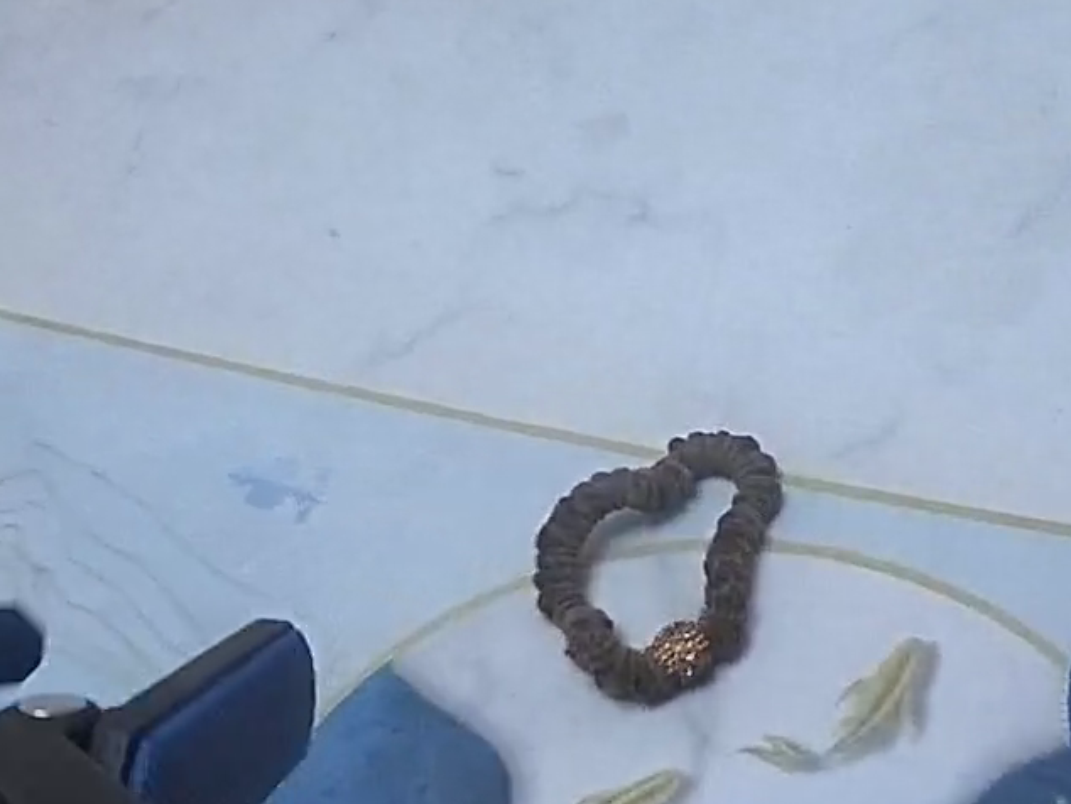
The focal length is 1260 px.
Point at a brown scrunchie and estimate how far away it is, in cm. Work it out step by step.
Position in the image: (685, 652)
Edge pixels: (552, 624), (772, 519)
Span in the image = √((772 − 552)² + (624 − 519)²) = 244 px
True span ≈ 6.5 cm
Distance from the camera = focal length × true span ÷ span in the image = 1260 × 6.5 ÷ 244 = 33.6 cm
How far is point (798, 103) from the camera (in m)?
0.455
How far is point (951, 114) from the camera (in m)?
0.438
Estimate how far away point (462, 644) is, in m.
0.334
